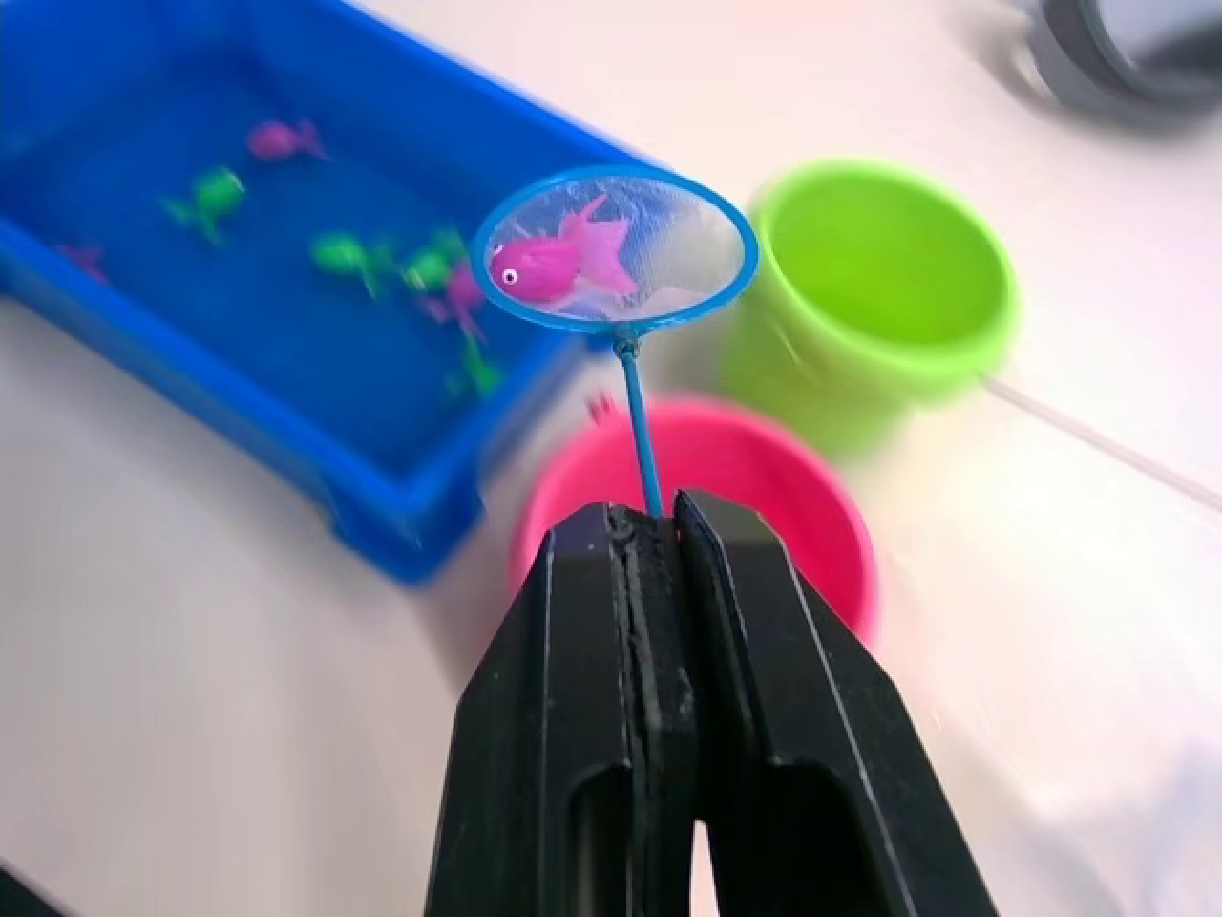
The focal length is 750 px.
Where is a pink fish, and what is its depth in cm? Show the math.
Location: (541, 272)
Opposite edges: (492, 266), (621, 243)
Apparent size = sqrt((621 - 492)**2 + (266 - 243)**2) = 131 px
Real size ~ 3.6 cm
Distance = focal length * real size / apparent size = 750 * 3.6 / 131 = 20.6 cm
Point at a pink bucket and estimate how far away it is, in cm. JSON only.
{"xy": [715, 447], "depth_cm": 26.9}
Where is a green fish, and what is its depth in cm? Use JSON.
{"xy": [218, 191], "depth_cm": 34.1}
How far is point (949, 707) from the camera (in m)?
0.29
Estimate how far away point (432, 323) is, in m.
0.33
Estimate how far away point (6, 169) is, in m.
0.33
